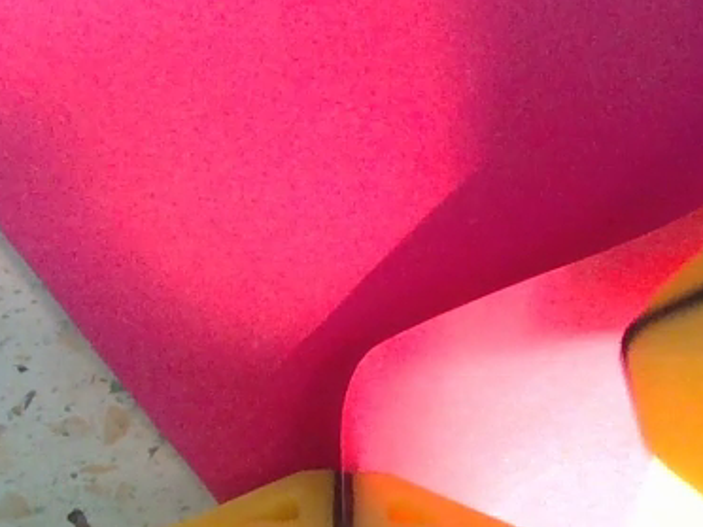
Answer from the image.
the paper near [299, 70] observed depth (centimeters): 8.3
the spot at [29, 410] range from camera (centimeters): 8.2
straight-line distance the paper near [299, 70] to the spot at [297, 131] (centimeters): 0.7
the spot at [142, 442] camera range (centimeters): 8.6
